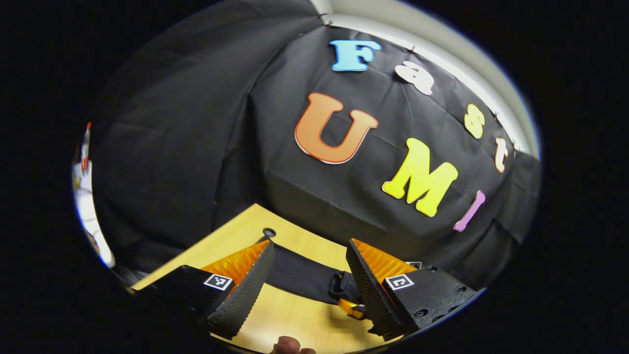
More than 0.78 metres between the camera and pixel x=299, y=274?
Nope.
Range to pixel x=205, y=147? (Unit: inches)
22.3 inches.
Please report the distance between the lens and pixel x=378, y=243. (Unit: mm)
658 millimetres.
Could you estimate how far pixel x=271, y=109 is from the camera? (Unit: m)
0.610 metres.
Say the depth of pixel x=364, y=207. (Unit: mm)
633 millimetres.
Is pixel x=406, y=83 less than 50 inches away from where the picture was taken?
Yep.
